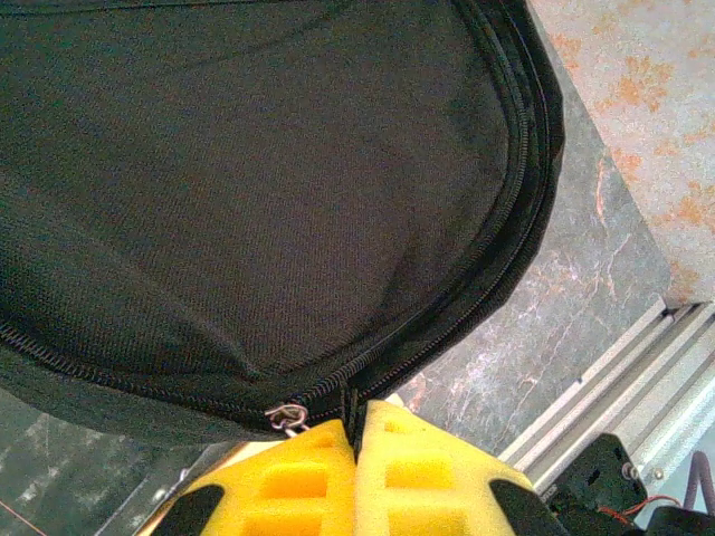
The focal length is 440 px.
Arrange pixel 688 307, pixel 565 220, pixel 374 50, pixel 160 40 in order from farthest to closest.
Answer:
pixel 688 307, pixel 565 220, pixel 374 50, pixel 160 40

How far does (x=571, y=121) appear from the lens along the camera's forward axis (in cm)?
43.8

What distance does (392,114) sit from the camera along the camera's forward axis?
262mm

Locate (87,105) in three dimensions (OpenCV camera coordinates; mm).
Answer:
(-128, -79, 211)

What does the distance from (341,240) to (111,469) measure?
0.171 m

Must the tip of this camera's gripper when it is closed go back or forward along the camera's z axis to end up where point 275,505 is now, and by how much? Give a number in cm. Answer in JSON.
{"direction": "back", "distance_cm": 3.4}

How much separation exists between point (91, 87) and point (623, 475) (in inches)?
18.93

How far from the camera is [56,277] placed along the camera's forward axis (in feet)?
0.593

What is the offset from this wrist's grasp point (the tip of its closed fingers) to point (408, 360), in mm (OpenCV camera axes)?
(24, 6, 103)

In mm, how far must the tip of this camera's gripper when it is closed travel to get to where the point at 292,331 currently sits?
133

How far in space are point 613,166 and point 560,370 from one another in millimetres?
227

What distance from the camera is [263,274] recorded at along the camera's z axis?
0.733ft

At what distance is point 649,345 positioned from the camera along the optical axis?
0.429 m

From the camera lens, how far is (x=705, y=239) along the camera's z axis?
44.9cm

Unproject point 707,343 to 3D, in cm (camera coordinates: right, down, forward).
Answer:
(37.6, 7.9, 46.0)

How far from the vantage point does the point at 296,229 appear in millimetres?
233

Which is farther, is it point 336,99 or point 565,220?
point 565,220

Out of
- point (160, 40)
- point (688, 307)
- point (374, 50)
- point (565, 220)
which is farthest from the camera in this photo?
point (688, 307)

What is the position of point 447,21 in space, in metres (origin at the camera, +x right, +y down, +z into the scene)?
(0.058, -0.150, 0.264)

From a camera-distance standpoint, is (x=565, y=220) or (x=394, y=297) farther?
(x=565, y=220)

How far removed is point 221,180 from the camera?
8.87 inches

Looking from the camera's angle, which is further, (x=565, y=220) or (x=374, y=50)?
(x=565, y=220)

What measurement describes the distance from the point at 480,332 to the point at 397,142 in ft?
0.574

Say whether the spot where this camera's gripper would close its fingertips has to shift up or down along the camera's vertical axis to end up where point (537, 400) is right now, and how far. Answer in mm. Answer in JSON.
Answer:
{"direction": "down", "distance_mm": 75}

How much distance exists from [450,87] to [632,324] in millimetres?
313

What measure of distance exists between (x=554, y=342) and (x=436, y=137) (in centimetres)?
22.5

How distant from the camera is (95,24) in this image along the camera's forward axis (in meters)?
0.216
